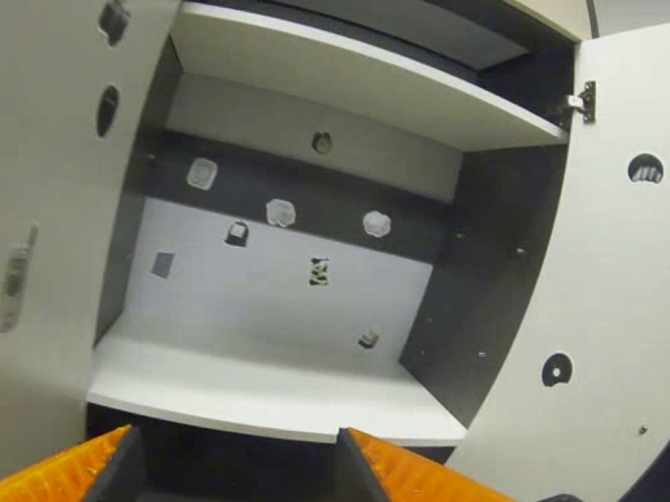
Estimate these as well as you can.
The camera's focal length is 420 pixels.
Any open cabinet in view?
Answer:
yes
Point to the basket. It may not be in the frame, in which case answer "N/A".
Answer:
N/A
